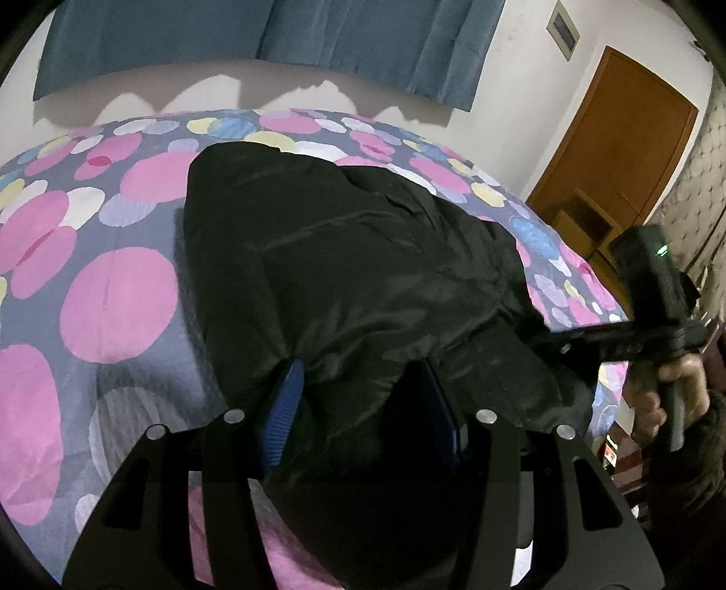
estimated depth of point (201, 237) ... 15 cm.
direct distance point (550, 162)–point (257, 131) ... 222 cm.
d(point (295, 301), point (232, 287)) ... 3 cm.
point (539, 167) z distance from camera ... 174 cm.
point (159, 307) range from camera ... 18 cm.
point (539, 167) distance from point (159, 307) ... 246 cm.
point (257, 131) depth ... 45 cm.
